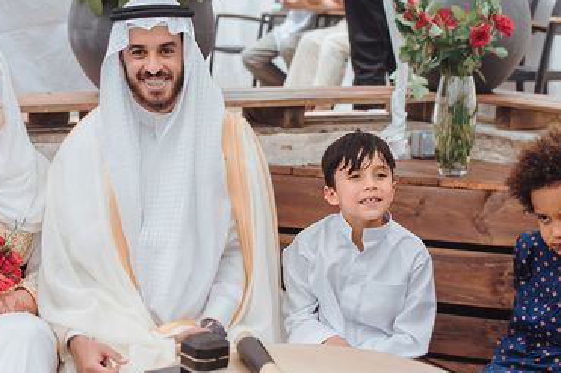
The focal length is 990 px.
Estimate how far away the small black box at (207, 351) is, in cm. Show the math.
Endpoints: (179, 351), (230, 351)
Actual span ≈ 12.4 cm
Span in pixels = 230 − 179 = 51 px
Depth = focal length × actual span / span in pixels = 990 × 12.4 / 51 = 240.7 cm
